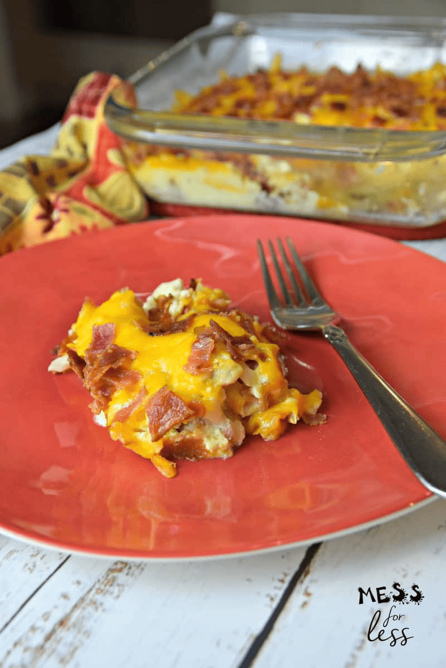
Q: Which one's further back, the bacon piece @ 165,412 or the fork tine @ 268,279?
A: the fork tine
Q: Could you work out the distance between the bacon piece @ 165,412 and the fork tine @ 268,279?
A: 13.6cm
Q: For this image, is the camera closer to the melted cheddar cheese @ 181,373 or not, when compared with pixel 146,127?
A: yes
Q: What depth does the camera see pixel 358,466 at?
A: 38.0cm
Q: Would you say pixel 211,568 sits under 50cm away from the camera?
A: yes
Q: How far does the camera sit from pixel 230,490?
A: 37.8cm
